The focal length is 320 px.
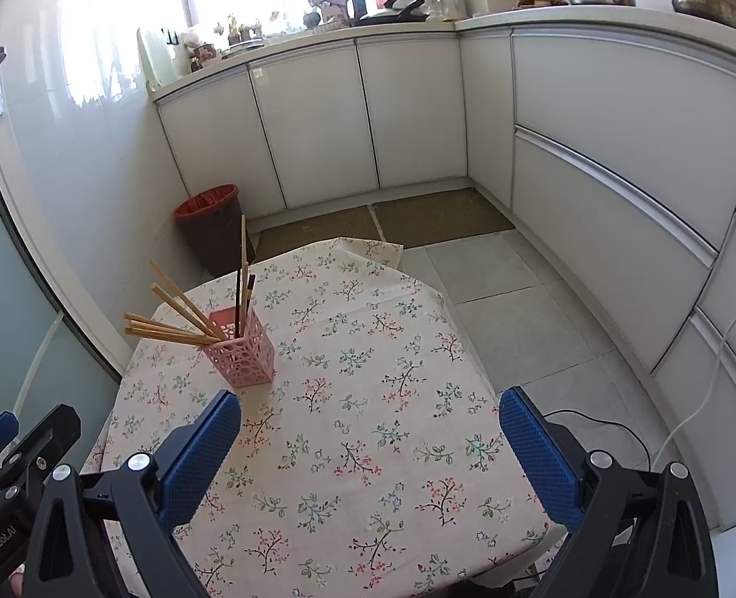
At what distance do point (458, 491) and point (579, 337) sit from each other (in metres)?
0.626

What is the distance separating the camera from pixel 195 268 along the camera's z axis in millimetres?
1178

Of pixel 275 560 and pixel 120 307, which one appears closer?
pixel 275 560

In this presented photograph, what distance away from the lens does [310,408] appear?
0.407 m

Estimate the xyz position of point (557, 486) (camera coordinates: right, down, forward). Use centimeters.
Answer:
(5.1, 5.0, 6.5)

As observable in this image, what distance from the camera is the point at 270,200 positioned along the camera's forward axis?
1.281m

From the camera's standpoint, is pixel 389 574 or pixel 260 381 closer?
pixel 389 574

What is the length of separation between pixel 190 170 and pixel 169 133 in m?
0.191

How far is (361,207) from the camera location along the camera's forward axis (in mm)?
1390

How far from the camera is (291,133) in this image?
43.64 inches

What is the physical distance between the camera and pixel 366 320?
51.2 centimetres

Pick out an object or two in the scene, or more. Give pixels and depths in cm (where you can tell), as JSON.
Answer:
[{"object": "white cable", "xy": [719, 351]}, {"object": "table", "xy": [376, 482], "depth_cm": 32.0}, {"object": "holder", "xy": [243, 351], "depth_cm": 40.1}]

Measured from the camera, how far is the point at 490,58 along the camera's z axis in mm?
787

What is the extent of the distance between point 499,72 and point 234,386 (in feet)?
3.642

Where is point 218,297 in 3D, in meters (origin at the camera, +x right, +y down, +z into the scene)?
(-0.309, -0.003, 0.617)

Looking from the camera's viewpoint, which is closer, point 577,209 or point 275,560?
point 275,560

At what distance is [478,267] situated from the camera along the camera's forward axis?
3.222ft

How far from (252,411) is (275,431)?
5.2cm
